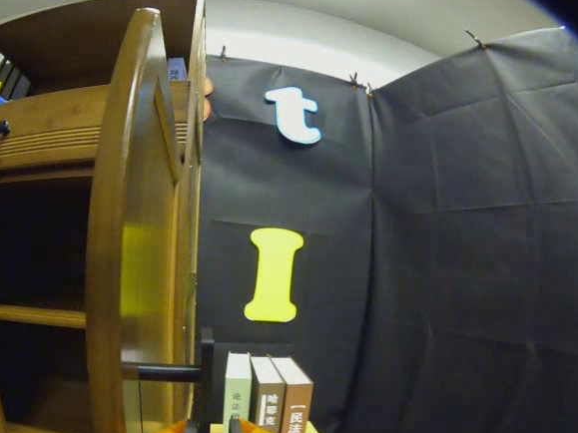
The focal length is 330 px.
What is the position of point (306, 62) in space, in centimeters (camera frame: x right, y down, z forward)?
(13.9, -87.3, 143.2)

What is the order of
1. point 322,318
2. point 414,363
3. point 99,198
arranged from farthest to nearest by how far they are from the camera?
1. point 322,318
2. point 414,363
3. point 99,198

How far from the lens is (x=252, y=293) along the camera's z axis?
37.84 inches

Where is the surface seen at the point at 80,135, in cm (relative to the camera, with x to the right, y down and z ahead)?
(-26.9, -14.2, 35.7)

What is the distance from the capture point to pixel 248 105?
110.7cm

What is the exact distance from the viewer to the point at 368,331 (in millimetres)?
1037

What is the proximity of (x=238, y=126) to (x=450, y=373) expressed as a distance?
3.587 ft

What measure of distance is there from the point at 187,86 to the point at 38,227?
1.729 feet

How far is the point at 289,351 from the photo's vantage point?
97.2 centimetres

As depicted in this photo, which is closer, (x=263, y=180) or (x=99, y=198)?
(x=99, y=198)

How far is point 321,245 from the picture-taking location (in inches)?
41.84

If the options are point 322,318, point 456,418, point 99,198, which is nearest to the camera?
point 99,198

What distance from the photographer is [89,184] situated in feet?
1.290

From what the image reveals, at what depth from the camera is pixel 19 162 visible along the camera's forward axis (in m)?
0.324

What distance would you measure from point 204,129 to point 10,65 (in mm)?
714

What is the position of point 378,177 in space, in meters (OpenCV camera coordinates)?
(0.342, -0.176, 1.173)

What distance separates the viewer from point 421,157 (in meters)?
1.017

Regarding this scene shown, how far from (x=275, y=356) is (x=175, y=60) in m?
1.045

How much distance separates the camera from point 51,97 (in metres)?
0.365

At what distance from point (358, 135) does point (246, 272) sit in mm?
748

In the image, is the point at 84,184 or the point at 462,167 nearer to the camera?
the point at 84,184

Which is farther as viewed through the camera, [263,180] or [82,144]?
[263,180]

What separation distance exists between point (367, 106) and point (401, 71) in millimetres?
896
